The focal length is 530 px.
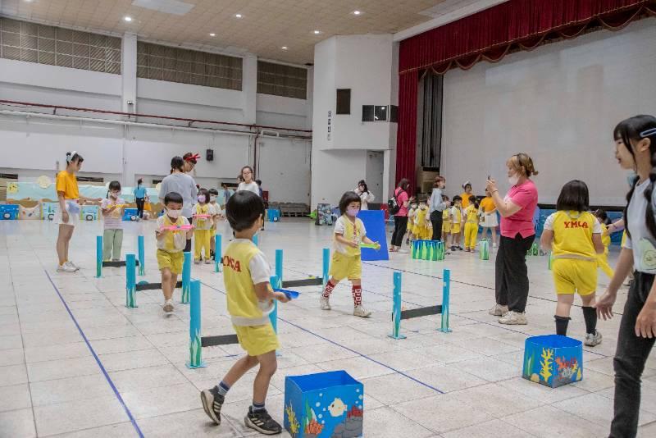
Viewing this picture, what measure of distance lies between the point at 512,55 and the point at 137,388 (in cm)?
1710

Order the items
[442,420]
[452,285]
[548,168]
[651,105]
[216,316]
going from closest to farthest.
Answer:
[442,420] → [216,316] → [452,285] → [651,105] → [548,168]

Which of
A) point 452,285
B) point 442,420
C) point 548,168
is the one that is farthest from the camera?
point 548,168

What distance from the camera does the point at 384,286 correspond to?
25.3ft

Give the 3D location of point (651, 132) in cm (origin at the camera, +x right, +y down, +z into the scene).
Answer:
(142, -38, 234)

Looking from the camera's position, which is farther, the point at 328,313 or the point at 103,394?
the point at 328,313

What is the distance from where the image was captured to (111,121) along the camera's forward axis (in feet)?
73.5

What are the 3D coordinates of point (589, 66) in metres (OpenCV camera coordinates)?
(7.52, -4.39, 15.25)

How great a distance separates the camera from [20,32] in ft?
67.6

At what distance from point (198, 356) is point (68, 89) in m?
21.2

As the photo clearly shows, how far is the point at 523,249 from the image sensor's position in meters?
5.43

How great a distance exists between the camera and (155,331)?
195 inches

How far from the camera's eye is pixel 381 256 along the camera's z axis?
10.7m

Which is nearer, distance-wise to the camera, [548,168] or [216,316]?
[216,316]

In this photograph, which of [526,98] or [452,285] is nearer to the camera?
[452,285]

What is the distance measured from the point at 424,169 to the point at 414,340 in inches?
645

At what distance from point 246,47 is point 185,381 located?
72.9 feet

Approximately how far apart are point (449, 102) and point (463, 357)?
674 inches

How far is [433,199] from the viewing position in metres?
12.5

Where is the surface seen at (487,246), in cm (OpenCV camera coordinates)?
(351, 60, 1170)

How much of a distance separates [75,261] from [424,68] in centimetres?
1446

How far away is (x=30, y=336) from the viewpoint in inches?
184

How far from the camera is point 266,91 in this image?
26266mm
